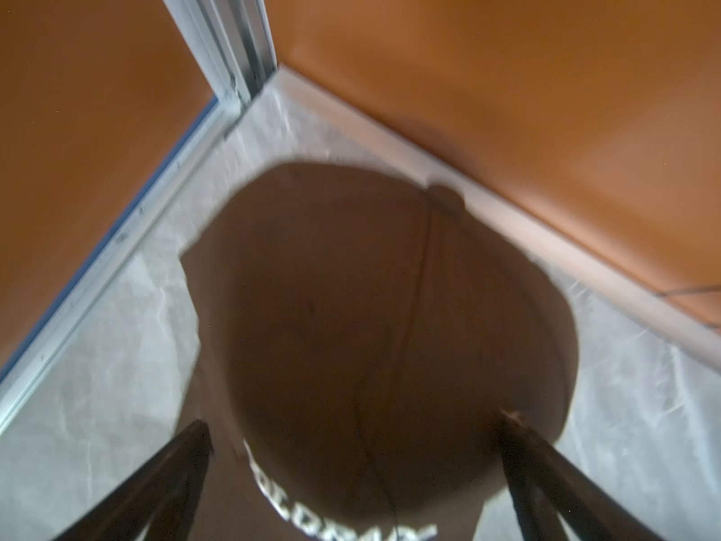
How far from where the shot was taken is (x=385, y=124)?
0.725 feet

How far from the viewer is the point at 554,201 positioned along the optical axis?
193 mm

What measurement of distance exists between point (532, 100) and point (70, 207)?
0.828ft

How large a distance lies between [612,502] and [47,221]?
0.253 m

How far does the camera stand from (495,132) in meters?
0.174

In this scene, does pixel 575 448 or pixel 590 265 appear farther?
pixel 590 265

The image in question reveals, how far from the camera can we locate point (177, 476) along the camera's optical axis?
7.6 centimetres

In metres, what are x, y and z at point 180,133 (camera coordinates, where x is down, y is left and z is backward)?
(-0.093, 0.131, -0.217)

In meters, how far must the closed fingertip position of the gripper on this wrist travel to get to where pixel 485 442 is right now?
0.041

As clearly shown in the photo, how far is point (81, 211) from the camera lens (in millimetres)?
176

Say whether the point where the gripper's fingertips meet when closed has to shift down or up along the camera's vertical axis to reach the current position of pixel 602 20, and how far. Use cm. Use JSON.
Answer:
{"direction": "up", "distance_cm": 13.3}

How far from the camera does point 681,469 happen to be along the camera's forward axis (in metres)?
0.176

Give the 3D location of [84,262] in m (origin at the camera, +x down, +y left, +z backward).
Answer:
(-0.005, 0.174, -0.189)

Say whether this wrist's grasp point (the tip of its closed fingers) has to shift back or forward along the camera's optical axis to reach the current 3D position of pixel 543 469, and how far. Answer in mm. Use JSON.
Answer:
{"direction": "back", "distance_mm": 17}

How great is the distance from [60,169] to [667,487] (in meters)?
0.370

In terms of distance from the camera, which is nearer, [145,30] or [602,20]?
[602,20]

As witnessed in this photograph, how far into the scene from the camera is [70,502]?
15.7 cm

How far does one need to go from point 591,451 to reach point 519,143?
0.555 feet

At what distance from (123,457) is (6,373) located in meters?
0.085

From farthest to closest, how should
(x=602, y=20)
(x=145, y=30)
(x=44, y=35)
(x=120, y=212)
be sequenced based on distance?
(x=120, y=212), (x=145, y=30), (x=44, y=35), (x=602, y=20)

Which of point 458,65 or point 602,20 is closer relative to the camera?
point 602,20

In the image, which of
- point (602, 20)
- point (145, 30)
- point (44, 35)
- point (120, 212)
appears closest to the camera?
point (602, 20)

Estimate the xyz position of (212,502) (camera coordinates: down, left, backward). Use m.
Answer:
(0.111, 0.076, -0.155)

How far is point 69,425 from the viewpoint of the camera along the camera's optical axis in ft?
0.535

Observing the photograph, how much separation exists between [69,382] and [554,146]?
0.952 ft

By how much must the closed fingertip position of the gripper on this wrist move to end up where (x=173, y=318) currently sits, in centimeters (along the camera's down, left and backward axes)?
(-2.3, 10.8, -7.9)

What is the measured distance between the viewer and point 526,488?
0.283ft
